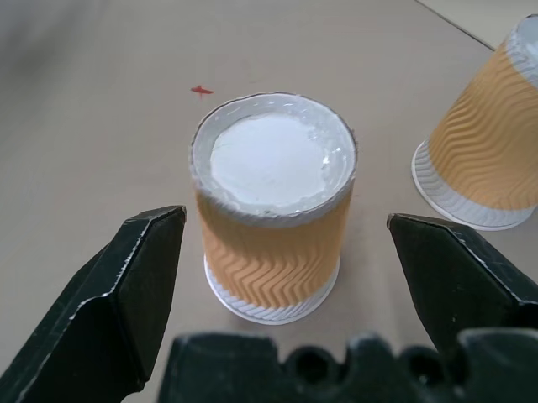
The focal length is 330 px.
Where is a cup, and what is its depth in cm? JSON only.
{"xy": [274, 209], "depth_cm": 10.0}
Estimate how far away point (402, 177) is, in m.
0.205
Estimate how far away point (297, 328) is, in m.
0.155
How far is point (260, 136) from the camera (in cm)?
11.7
